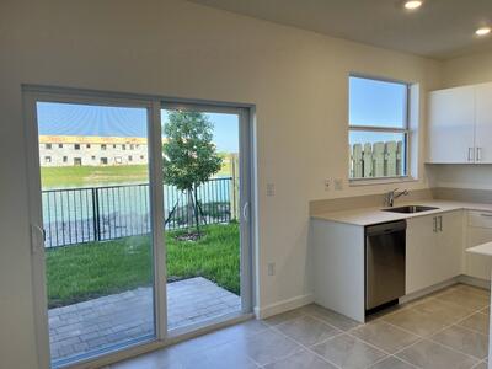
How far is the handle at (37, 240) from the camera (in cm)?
245.9
